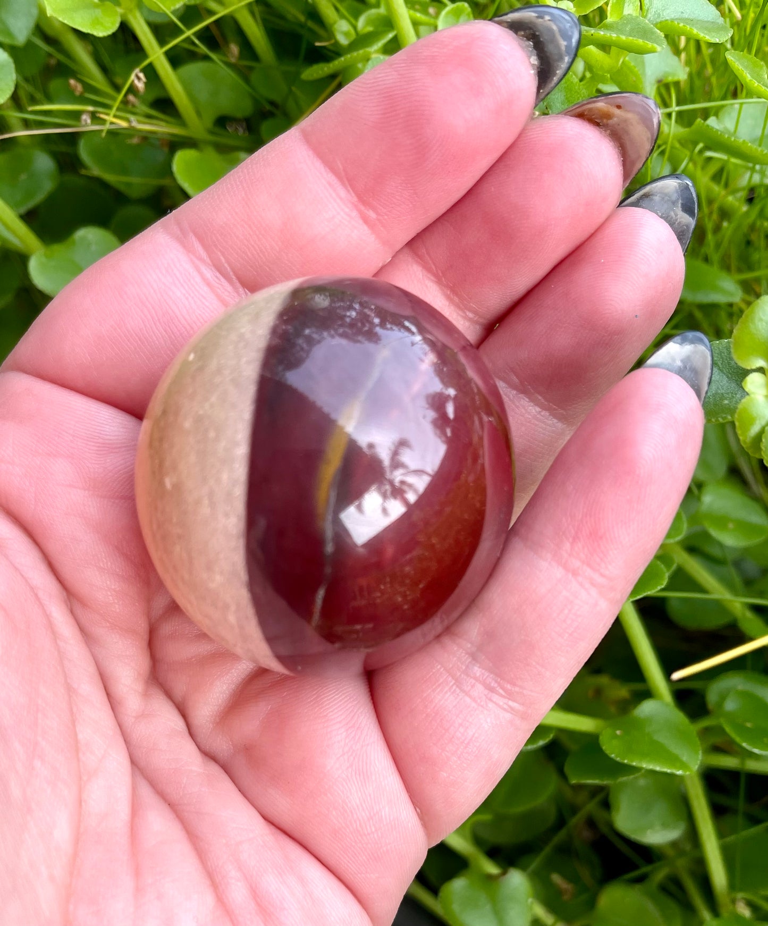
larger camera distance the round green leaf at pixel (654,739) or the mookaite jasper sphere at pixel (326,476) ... round green leaf
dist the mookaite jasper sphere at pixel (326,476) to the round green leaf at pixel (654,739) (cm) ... 6.3
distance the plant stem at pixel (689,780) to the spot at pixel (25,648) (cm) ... 9.5
